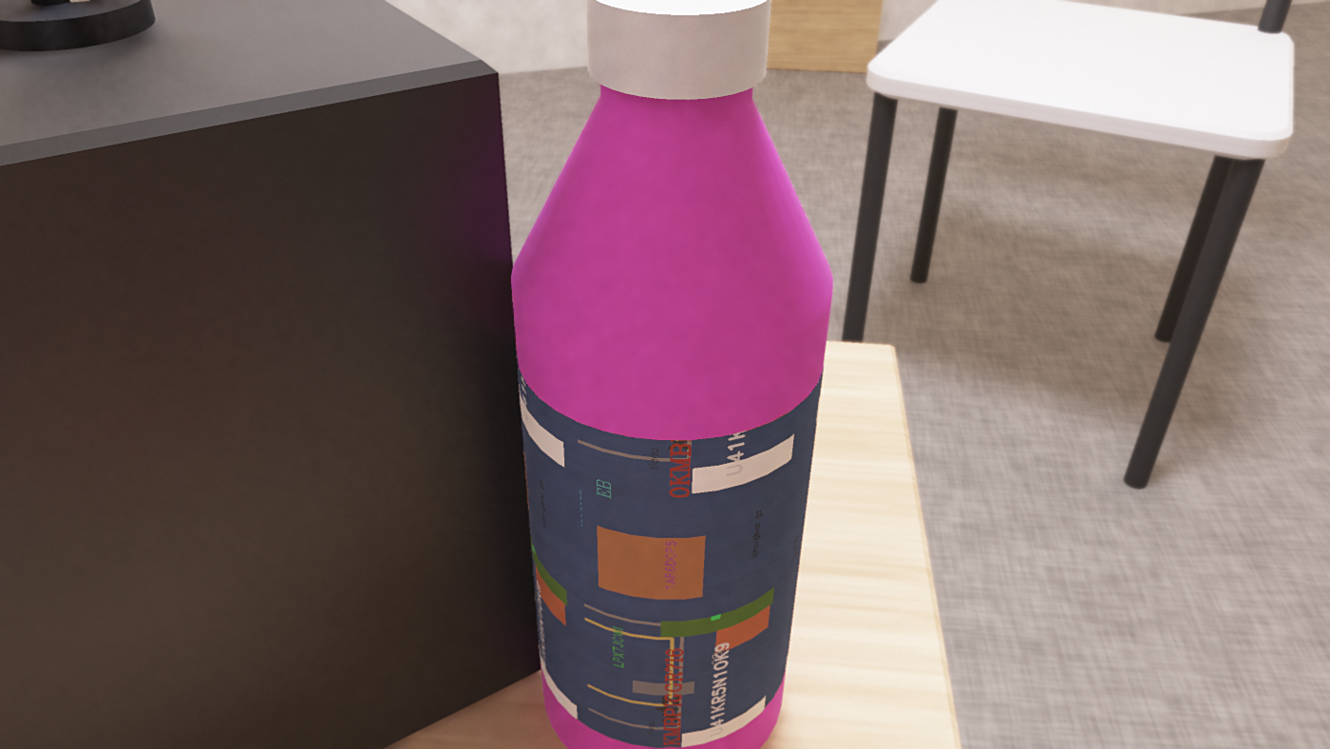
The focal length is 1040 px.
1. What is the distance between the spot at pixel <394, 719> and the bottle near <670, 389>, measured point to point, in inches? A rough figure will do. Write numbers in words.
five inches
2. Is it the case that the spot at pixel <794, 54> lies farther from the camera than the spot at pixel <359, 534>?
yes
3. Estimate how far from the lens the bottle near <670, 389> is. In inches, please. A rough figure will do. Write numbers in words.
seven inches
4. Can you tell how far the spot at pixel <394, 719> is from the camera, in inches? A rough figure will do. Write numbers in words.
nine inches
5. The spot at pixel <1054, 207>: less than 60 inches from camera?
no
